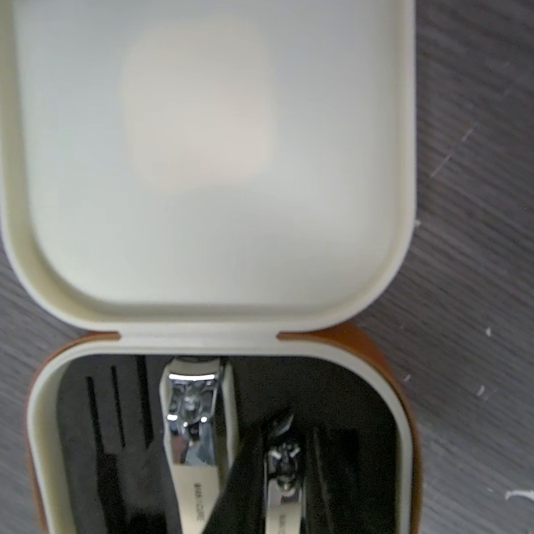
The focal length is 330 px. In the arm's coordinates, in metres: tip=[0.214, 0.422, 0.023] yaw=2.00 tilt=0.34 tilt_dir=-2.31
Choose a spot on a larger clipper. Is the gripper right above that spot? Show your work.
Larger clipper: at (192, 414)
Going straight down, the gripper lands at: (300, 440)
Error right in the image: about -0.027 m
Error up in the image: about 0.011 m
Image right, in the arm's axes = (cos(yaw), sin(yaw)) = (cos(2.00), sin(2.00)) = (-0.416, 0.909)
Image up, in the arm's axes = (-sin(yaw), cos(yaw)) = (-0.909, -0.416)
Move = error right * image right + error up * image up = -0.027 * (-0.416, 0.909) + 0.011 * (-0.909, -0.416) = (0.001, -0.029) m
Target = tip + move = (0.214, 0.422) + (0.001, -0.029) = (0.215, 0.393) m
Distance to move = sqrt(0.001^2 + (-0.029)^2) = 0.029 m
Lined up (within 0.02 m)? 0.029 >= 0.02, so no
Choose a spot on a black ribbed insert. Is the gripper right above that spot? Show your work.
Black ribbed insert: at (93, 414)
Going straight down, the gripper lands at: (300, 440)
Error right in the image: about -0.061 m
Error up in the image: about 0.005 m
Image right, in the arm's axes = (cos(yaw), sin(yaw)) = (cos(2.00), sin(2.00)) = (-0.416, 0.909)
Image up, in the arm's axes = (-sin(yaw), cos(yaw)) = (-0.909, -0.416)
Move = error right * image right + error up * image up = -0.061 * (-0.416, 0.909) + 0.005 * (-0.909, -0.416) = (0.021, -0.058) m
Target = tip + move = (0.214, 0.422) + (0.021, -0.058) = (0.235, 0.364) m
Distance to move = sqrt(0.021^2 + (-0.058)^2) = 0.062 m
Lined up (within 0.02 m)? 0.062 >= 0.02, so no
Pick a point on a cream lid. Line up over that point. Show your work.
Cream lid: at (204, 135)
Going straight down, the gripper lands at: (300, 440)
Error right in the image: about -0.025 m
Error up in the image: about 0.078 m
Image right, in the arm's axes = (cos(yaw), sin(yaw)) = (cos(2.00), sin(2.00)) = (-0.416, 0.909)
Image up, in the arm's axes = (-sin(yaw), cos(yaw)) = (-0.909, -0.416)
Move = error right * image right + error up * image up = -0.025 * (-0.416, 0.909) + 0.078 * (-0.909, -0.416) = (-0.061, -0.055) m
Target = tip + move = (0.214, 0.422) + (-0.061, -0.055) = (0.153, 0.367) m
Distance to move = sqrt((-0.061)^2 + (-0.055)^2) = 0.082 m
Already lined up (within 0.02 m)? 0.082 >= 0.02, so no
